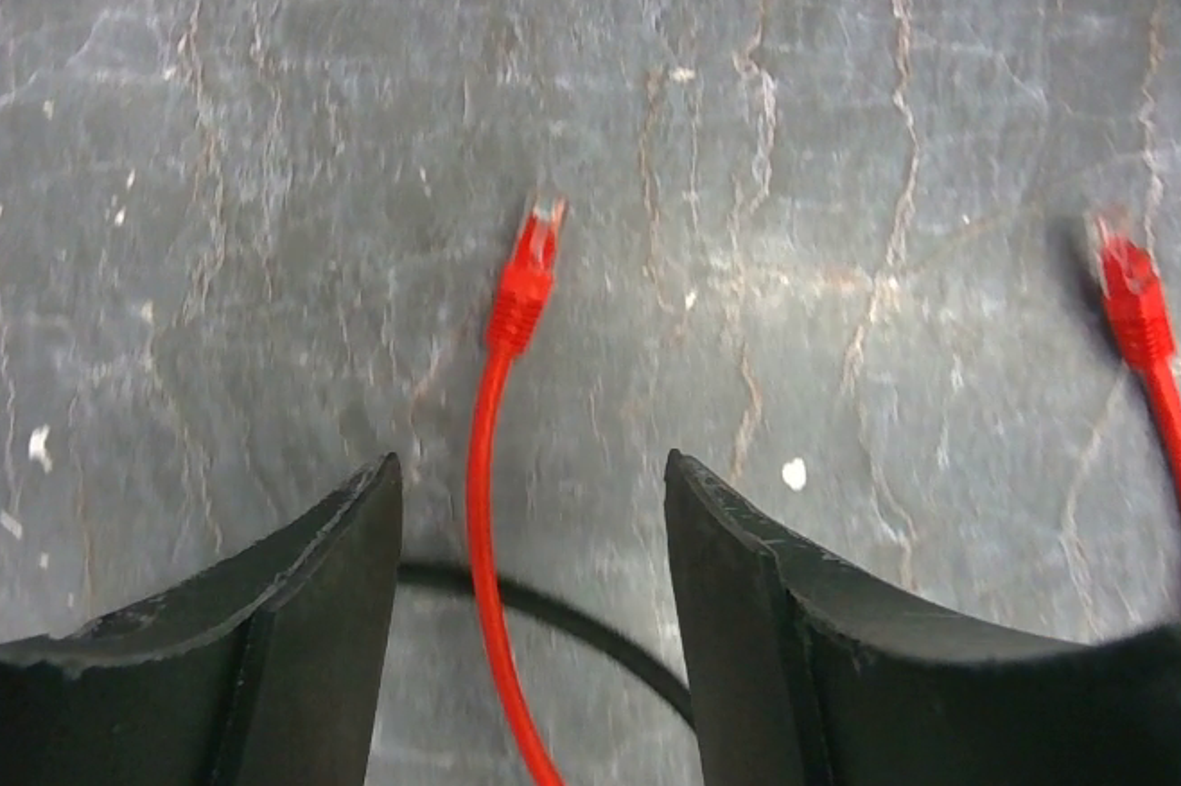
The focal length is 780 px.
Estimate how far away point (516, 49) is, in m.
0.21
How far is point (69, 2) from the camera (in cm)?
20.6
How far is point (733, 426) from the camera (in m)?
0.21
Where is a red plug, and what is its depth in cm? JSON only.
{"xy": [524, 288], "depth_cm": 20.0}
